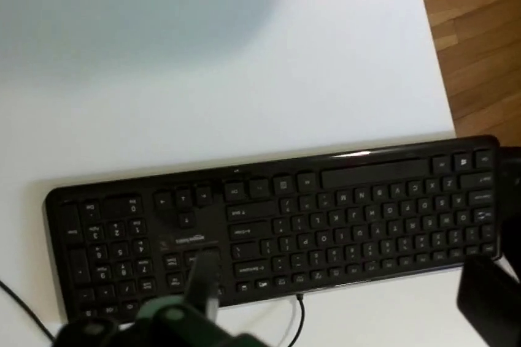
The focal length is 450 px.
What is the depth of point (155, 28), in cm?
39.7
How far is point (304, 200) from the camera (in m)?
0.439
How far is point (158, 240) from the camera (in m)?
0.424
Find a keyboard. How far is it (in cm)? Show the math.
Pixel: (323, 221)
Edges: (54, 259), (496, 203)
Size in the image = sqrt((496 - 54)^2 + (259 - 203)^2) = 446 px
Physical size ≈ 44.6 cm
Distance = focal length * physical size / size in the image = 450 * 44.6 / 446 = 45.0 cm
